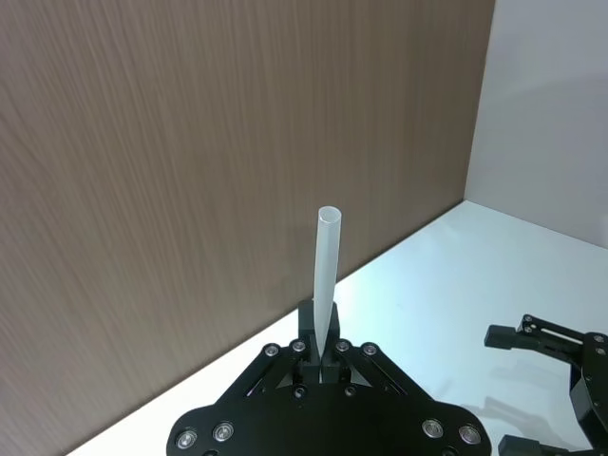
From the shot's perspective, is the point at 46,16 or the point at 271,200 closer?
the point at 46,16

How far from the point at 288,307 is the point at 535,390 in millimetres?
321

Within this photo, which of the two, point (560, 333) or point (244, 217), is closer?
point (560, 333)

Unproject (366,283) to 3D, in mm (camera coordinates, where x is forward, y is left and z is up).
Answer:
(602, -102, -86)

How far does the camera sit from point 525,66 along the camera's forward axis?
57.4 centimetres

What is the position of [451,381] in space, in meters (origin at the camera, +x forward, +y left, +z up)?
(0.439, -0.176, -0.179)

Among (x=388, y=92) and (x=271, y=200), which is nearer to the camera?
(x=271, y=200)

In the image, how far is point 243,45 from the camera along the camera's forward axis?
1.159ft

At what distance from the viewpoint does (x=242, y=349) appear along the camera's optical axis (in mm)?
507

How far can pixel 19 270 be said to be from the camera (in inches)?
11.87

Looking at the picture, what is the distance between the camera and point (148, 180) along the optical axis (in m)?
0.344

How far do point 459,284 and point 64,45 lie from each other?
22.17 inches

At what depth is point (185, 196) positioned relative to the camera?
375 mm

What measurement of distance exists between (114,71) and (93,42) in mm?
23

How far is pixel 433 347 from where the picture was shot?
0.484m

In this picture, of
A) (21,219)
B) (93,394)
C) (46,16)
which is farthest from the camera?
(93,394)

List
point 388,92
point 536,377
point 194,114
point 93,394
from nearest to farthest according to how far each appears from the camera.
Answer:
point 194,114, point 93,394, point 536,377, point 388,92

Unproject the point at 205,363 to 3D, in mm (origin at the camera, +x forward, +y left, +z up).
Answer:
(482, 126, -172)

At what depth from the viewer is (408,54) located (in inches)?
19.97

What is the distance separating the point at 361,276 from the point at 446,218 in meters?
0.248

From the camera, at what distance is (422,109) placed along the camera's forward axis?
0.576 m

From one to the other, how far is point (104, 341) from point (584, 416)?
0.402 metres

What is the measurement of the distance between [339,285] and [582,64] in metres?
0.468
